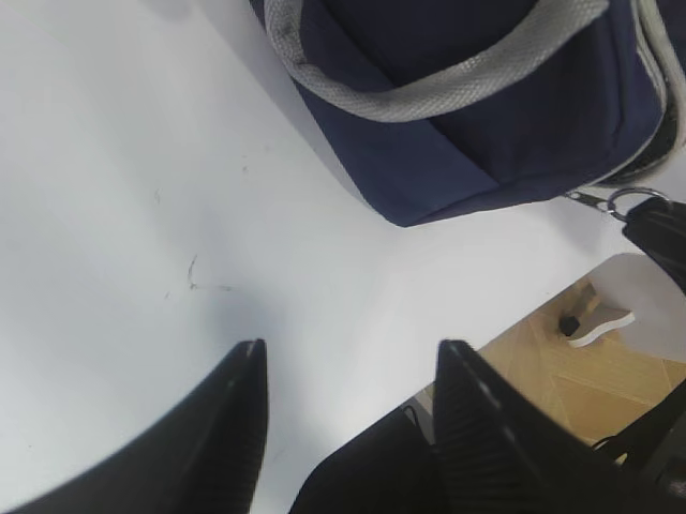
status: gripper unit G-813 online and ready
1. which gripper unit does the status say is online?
the status says gripper unit G-813 is online.
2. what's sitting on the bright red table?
the table is actually white, and there's a navy bag with grey trim on it.
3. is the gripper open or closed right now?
it's open
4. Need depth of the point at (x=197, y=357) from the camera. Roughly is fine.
It's 32 cm away.
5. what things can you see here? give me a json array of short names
["navy bag with grey trim", "white table", "black gripper fingers", "metal clip", "wooden floor"]
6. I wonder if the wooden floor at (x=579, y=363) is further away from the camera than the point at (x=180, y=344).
yes
